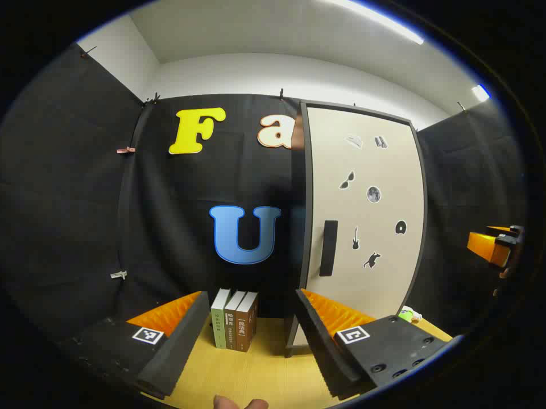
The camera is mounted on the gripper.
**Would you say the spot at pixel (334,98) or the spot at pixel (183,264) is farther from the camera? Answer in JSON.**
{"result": "spot at pixel (334,98)"}

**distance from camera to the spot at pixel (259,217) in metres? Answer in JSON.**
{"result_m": 0.852}

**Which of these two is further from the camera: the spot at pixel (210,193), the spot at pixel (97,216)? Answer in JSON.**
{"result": "spot at pixel (210,193)"}

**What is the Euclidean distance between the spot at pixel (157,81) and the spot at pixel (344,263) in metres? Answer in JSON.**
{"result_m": 1.580}

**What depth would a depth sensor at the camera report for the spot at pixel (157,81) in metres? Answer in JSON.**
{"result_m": 0.811}

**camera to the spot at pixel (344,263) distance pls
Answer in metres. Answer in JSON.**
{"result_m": 0.384}

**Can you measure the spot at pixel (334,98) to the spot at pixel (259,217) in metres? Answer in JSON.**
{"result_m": 0.995}

